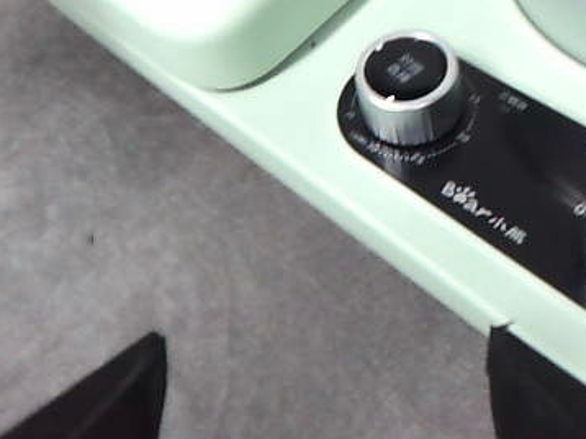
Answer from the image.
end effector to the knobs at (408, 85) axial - 12 cm
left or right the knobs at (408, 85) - right
